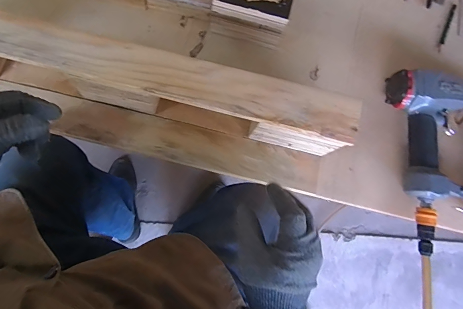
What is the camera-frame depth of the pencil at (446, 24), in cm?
56.3
